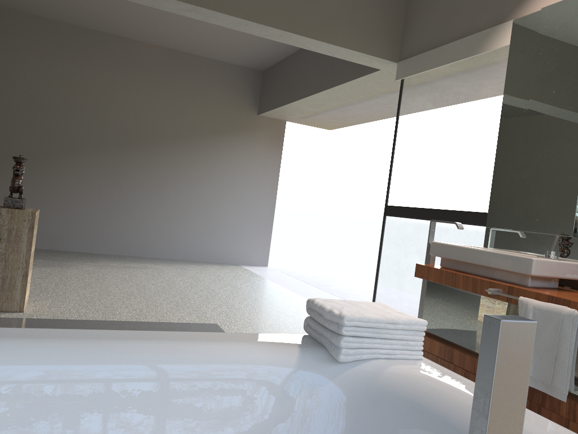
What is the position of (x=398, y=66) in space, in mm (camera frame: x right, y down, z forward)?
(943, -1251, 4323)

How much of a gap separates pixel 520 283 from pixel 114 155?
5805 millimetres

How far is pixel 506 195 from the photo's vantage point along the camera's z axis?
307cm

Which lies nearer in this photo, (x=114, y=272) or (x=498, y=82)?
(x=114, y=272)

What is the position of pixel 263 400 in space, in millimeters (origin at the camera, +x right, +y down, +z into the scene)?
(-74, 554, 1474)

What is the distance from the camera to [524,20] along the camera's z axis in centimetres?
311

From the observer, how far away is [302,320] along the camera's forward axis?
14.2 feet

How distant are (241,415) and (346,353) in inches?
14.1

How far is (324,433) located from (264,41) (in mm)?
5625

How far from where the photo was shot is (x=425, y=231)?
629 cm

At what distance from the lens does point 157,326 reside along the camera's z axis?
353 cm

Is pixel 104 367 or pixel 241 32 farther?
pixel 241 32

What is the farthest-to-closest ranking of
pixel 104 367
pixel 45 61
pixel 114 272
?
1. pixel 45 61
2. pixel 114 272
3. pixel 104 367

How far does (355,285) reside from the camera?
23.3 ft

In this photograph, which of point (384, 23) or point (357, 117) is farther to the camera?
point (357, 117)

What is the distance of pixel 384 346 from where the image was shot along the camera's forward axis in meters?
1.57

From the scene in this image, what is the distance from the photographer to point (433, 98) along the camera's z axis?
31.9ft

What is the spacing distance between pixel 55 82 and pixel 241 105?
8.42 feet

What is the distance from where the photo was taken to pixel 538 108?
9.56 ft

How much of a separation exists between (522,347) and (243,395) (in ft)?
4.15

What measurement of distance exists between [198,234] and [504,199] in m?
5.13

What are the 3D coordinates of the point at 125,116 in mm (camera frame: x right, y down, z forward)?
(-2270, -1330, 6953)

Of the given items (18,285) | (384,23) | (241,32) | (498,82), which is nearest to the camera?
(18,285)
